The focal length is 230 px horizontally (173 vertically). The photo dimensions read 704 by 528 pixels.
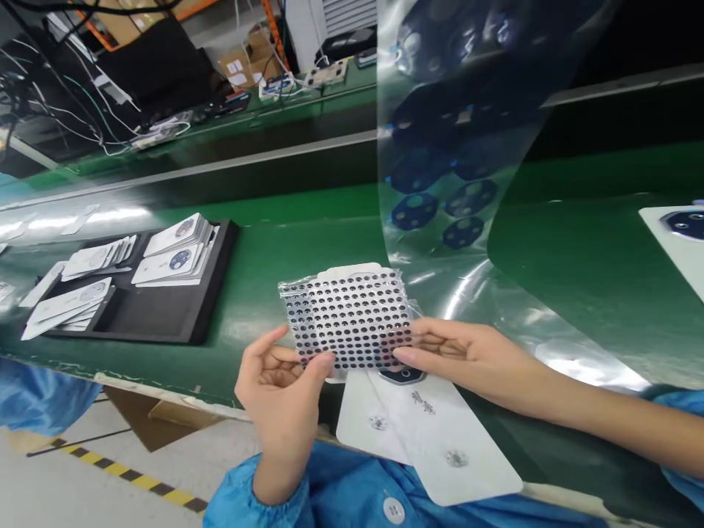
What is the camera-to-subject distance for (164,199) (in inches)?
38.38

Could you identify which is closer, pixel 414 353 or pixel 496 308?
pixel 414 353

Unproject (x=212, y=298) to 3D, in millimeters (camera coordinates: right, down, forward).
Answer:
(-222, 73, 330)

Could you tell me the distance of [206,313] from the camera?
0.316 metres

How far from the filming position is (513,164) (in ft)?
0.838

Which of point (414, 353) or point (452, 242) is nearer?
point (414, 353)

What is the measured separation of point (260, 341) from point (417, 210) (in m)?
0.234

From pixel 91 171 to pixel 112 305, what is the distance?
41.10 inches

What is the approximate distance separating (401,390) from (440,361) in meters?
0.080

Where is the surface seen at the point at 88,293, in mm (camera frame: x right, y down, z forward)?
(-524, 77, 349)

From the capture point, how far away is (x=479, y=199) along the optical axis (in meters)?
0.281

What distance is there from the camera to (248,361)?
199mm

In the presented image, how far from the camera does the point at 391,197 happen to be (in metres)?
0.244

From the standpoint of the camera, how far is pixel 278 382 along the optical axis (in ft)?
0.736

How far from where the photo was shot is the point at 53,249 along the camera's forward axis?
0.483 metres

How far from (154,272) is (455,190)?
488 millimetres

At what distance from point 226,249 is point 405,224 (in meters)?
0.304

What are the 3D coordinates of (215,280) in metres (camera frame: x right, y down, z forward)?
(-0.223, 0.037, 0.342)

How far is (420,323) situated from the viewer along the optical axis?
232mm

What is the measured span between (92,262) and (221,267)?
0.310 metres
